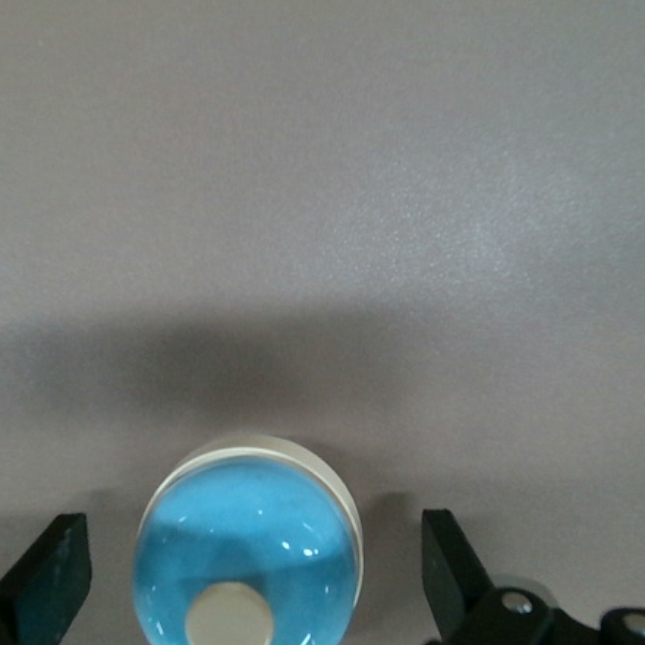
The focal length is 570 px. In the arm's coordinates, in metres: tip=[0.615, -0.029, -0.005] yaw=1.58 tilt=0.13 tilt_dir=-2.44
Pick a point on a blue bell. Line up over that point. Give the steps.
Blue bell: pixel (251, 560)
Spot straight below the gripper: (254, 522)
Gap right in the image ≈ 0.004 m
Gap up in the image ≈ 0.004 m
Image right, in the arm's axes = (cos(yaw), sin(yaw)) = (cos(1.58), sin(1.58)) = (-0.009, 1.000)
Image up, in the arm's axes = (-sin(yaw), cos(yaw)) = (-1.000, -0.009)
Move = gap right · image right + gap up · image up = 0.004 · (-0.009, 1.000) + 0.004 · (-1.000, -0.009) = (-0.004, 0.004) m
Target = tip + move = (0.615, -0.029) + (-0.004, 0.004) = (0.611, -0.025) m
Distance to move = √((-0.004)² + 0.004²) = 0.006 m
Lined up before the move (within 0.02 m)? 0.006 < 0.02, so yes
